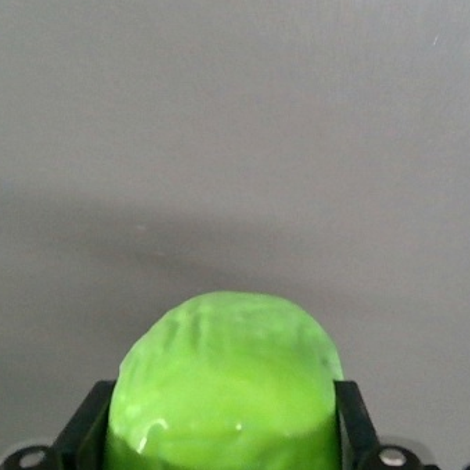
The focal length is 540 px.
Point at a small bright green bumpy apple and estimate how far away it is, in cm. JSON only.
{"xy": [223, 440], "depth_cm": 12.3}
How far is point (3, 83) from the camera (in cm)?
39.3
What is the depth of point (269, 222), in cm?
40.5
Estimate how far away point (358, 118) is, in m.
0.383
